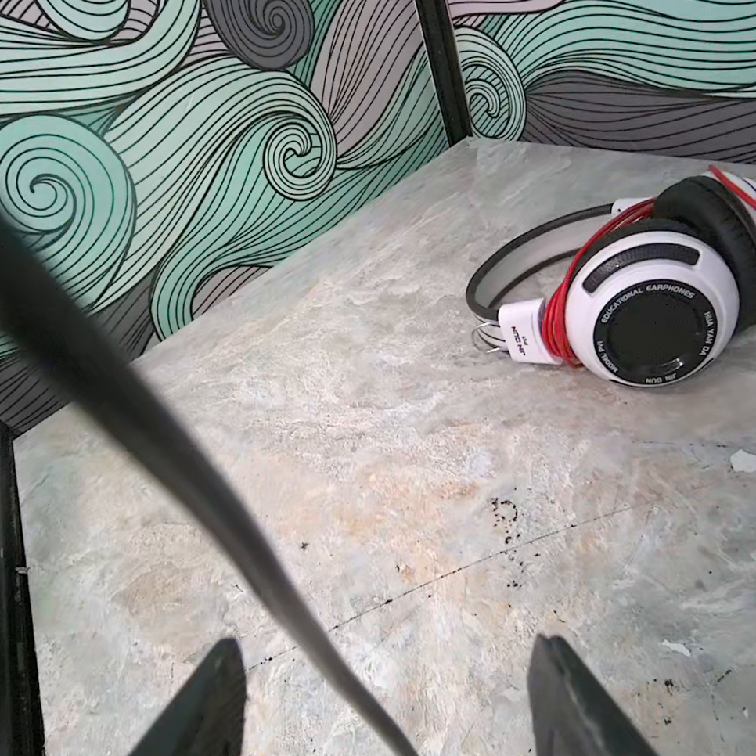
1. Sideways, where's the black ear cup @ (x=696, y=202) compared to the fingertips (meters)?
right: 0.197 meters
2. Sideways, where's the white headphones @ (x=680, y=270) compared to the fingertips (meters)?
right: 0.170 meters
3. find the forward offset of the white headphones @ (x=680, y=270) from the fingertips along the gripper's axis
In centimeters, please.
around 22.7 centimeters
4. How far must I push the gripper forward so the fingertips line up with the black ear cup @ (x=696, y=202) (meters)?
around 0.273 meters
